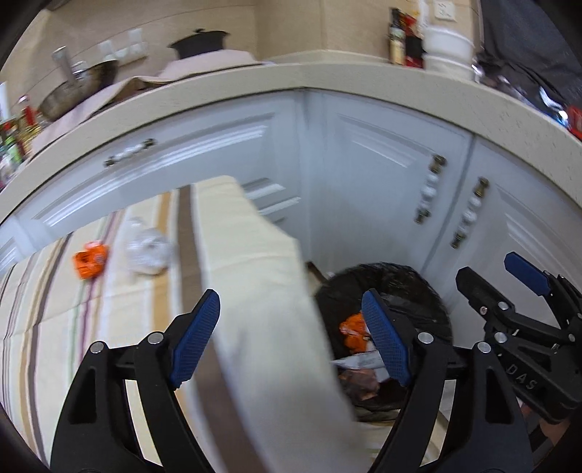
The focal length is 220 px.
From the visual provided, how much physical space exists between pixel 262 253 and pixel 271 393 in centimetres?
13.3

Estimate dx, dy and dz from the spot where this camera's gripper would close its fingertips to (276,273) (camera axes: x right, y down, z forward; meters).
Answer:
(-0.014, 0.000, 0.073)

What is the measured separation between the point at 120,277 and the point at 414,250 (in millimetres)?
464

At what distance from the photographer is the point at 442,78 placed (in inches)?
6.86

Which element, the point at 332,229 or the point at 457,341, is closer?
the point at 457,341

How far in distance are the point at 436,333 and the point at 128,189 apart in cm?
68.0

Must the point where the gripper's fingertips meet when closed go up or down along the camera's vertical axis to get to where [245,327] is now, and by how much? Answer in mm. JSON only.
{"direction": "down", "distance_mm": 37}

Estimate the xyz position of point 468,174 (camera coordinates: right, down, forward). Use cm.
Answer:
(24.3, -8.3, 23.0)

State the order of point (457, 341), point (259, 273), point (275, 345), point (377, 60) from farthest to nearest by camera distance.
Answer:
point (377, 60)
point (457, 341)
point (259, 273)
point (275, 345)

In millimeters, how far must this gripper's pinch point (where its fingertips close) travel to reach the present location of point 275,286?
63

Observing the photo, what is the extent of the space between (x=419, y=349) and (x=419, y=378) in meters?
0.015

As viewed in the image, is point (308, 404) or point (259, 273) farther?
point (259, 273)

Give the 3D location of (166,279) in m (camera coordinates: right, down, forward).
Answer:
(-0.129, 0.045, 0.202)

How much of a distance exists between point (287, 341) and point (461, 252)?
307 mm

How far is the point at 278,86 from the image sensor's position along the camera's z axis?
40.7 centimetres

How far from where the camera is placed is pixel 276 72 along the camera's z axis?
384 mm

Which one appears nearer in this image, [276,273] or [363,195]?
[276,273]

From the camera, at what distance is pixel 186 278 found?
20.2cm

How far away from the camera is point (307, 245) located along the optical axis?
2.667 ft

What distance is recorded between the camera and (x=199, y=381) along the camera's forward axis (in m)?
0.128

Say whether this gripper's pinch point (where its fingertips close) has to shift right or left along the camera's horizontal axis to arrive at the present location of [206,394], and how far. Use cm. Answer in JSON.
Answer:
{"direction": "left", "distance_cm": 6.0}

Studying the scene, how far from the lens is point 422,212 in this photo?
302 millimetres

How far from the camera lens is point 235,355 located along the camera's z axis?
0.145m

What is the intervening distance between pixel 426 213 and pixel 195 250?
1.082ft

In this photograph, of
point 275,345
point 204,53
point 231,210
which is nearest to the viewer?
point 275,345

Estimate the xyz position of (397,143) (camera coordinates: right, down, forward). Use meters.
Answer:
(0.174, -0.151, 0.322)

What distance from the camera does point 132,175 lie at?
37.7 centimetres
